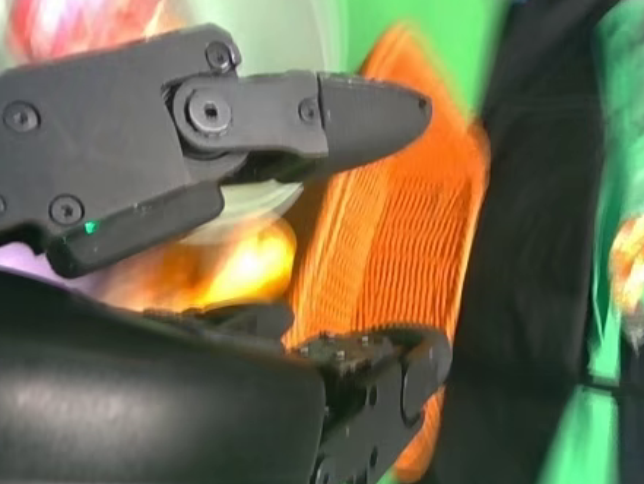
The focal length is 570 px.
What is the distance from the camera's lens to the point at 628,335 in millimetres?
947

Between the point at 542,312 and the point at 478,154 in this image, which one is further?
the point at 542,312

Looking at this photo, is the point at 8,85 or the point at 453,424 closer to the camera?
the point at 8,85

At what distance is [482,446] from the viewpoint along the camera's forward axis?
31.66 inches

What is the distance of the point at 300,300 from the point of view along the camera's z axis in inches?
12.88

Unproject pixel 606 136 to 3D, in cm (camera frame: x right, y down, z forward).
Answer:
(48.7, -18.0, 95.6)

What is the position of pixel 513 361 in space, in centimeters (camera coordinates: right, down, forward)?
(28.3, 17.7, 83.4)

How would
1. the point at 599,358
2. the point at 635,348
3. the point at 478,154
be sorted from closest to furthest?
the point at 478,154 → the point at 599,358 → the point at 635,348

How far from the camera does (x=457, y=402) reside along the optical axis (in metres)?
0.842

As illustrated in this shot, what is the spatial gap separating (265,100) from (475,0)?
0.757 m

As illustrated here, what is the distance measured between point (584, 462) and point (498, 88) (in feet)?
2.204

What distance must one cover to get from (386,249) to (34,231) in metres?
0.440

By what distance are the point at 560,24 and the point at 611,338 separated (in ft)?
1.935

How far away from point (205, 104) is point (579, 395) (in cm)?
80.3

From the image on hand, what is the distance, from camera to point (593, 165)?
0.914 metres

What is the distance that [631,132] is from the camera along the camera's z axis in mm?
1007

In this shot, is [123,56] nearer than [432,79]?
Yes

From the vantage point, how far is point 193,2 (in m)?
0.350

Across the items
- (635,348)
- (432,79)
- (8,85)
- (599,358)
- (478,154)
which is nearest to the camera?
(8,85)

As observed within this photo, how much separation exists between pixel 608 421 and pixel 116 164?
93.2 cm

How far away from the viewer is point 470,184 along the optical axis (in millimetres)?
528

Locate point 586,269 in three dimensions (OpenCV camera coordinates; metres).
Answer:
(0.401, 0.042, 0.850)

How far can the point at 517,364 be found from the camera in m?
0.827
